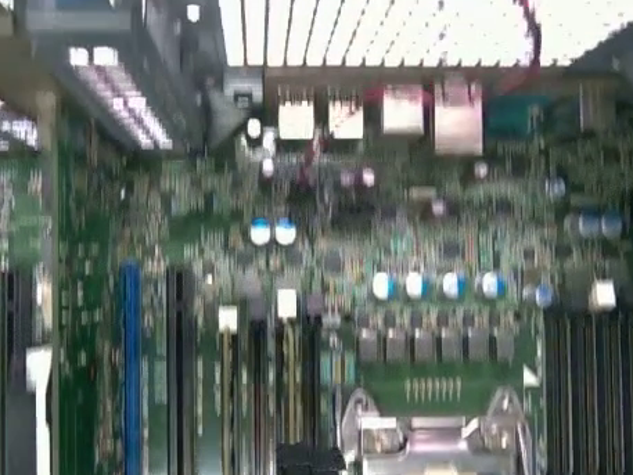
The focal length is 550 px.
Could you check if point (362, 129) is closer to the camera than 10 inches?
Yep.
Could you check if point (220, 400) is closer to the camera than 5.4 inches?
Nope.
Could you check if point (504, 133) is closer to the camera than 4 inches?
Nope.
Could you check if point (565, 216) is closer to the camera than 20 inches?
Yep.
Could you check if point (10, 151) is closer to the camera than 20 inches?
Yep.
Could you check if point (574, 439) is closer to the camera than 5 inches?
Nope.
